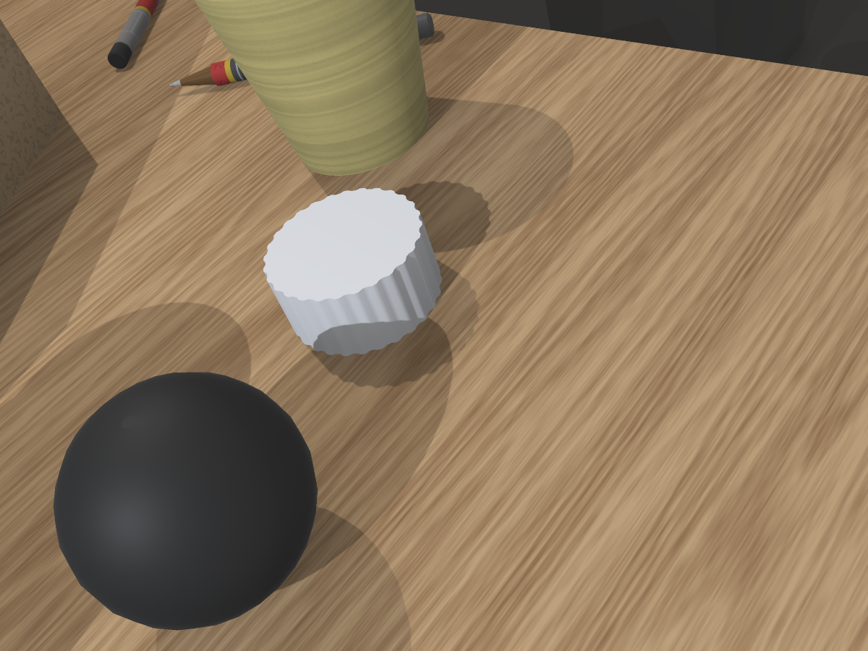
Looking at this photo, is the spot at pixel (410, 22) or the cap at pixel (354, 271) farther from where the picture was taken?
spot at pixel (410, 22)
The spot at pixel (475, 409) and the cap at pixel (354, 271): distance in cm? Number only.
5.2
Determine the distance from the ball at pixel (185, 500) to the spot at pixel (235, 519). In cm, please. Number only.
1.1
